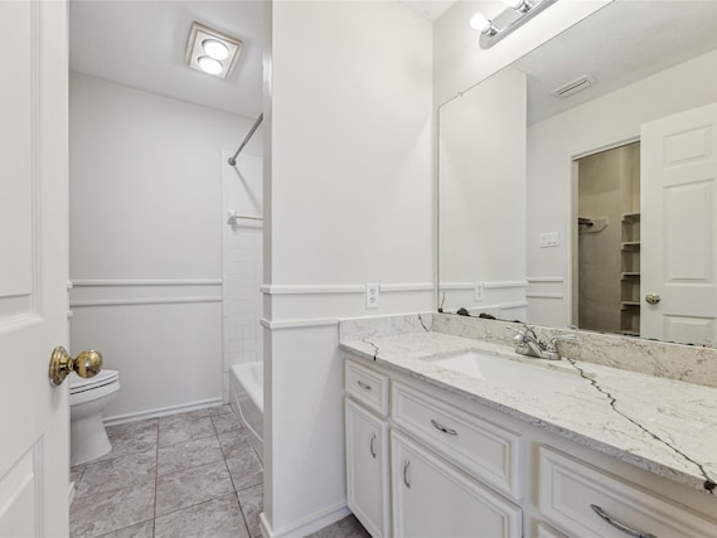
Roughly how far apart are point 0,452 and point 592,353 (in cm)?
147

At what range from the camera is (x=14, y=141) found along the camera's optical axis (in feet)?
1.46

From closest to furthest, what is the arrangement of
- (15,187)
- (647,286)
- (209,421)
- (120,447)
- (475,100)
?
(15,187)
(647,286)
(475,100)
(120,447)
(209,421)

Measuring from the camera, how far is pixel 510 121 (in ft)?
4.91

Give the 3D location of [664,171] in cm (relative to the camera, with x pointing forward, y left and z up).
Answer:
(99, -96, 31)

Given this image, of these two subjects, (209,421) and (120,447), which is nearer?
(120,447)

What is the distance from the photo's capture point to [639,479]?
1.90 feet

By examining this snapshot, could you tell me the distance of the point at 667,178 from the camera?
0.99 metres

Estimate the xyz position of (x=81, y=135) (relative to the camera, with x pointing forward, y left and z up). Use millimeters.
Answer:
(2312, 2004, 966)

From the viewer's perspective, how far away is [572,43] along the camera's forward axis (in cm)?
123

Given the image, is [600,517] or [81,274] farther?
[81,274]

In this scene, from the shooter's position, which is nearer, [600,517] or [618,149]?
[600,517]

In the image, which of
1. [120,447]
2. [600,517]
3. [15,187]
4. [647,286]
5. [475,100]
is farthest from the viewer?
[120,447]

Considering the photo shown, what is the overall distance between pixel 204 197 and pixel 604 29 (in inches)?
107

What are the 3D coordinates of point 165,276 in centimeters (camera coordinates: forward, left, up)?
(258, 156, -6)

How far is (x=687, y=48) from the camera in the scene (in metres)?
0.96

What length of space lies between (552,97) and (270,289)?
1.42 meters

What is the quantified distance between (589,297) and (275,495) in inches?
58.9

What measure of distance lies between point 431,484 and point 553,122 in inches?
57.2

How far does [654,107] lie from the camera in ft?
3.34

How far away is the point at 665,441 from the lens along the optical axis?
60 centimetres

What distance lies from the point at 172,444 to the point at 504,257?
7.83 ft

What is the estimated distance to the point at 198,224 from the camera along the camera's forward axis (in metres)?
2.70
